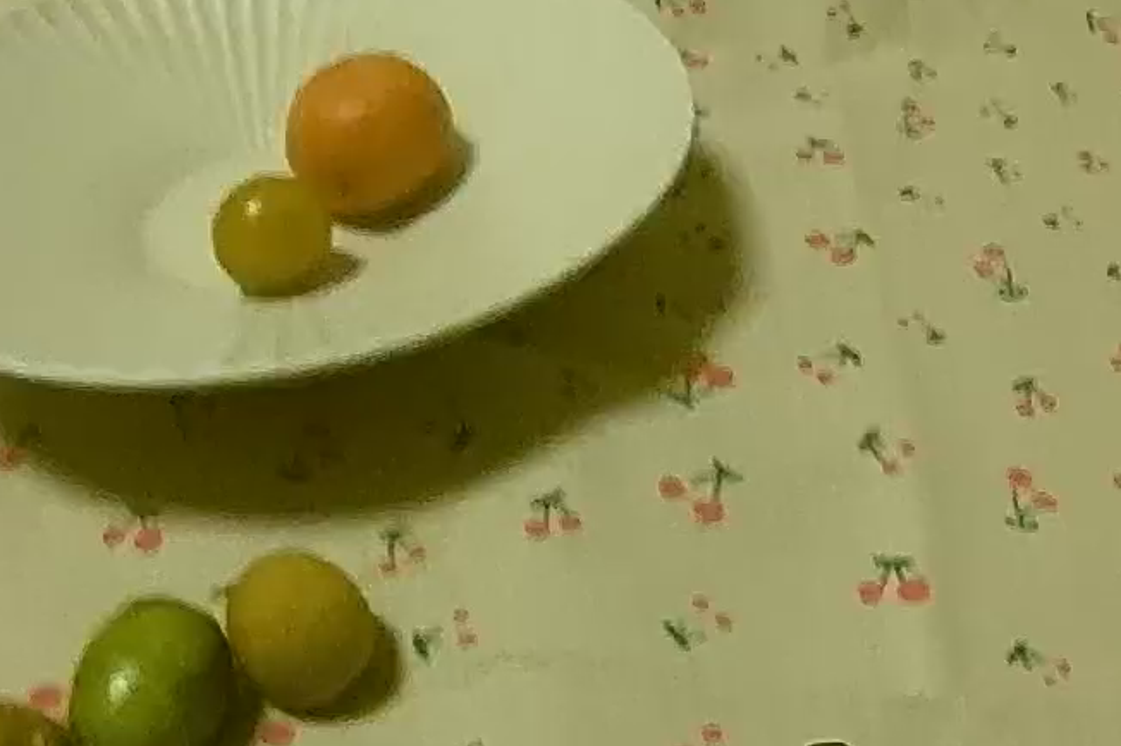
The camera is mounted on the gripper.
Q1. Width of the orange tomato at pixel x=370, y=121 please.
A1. approximately 4.1cm

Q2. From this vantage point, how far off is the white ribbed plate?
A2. approximately 31.9cm

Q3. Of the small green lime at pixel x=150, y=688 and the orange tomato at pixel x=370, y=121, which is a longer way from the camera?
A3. the orange tomato

